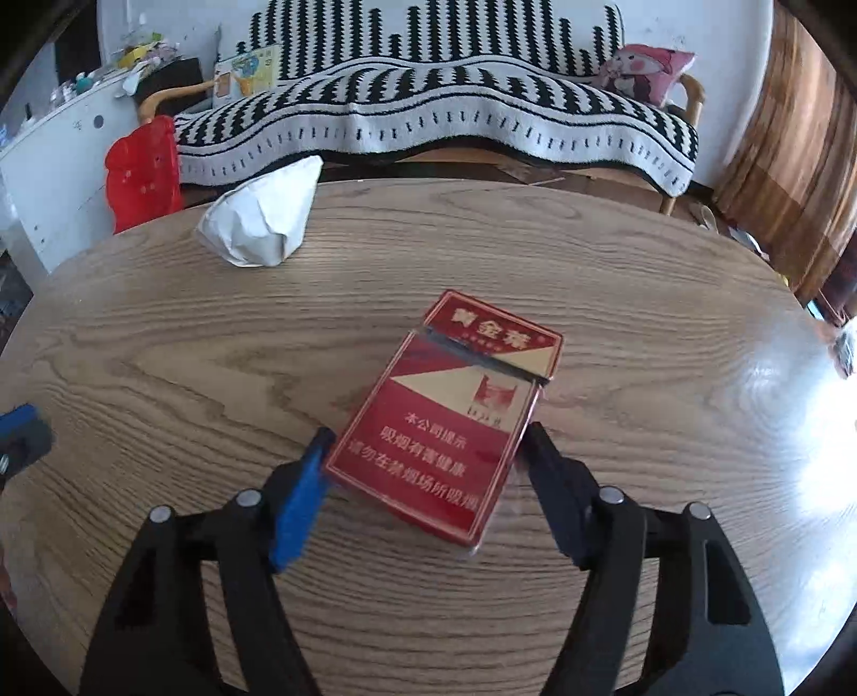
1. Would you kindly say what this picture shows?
It shows a gripper reaching around a red cigarette pack on a wooden table in a living room.
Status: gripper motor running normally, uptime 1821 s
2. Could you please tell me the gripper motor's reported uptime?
The reported uptime is 1821 s.
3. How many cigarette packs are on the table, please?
Just one.
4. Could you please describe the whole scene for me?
A red and gold cigarette pack lies on a wood-grain table between the dark jaws of a gripper, with a crumpled white item further back. Behind the table is a wooden-armed sofa covered with a black and white patterned throw, with a pink cushion at its right end. A cluttered white cabinet stands on the left, and a brown curtain hangs on the right.
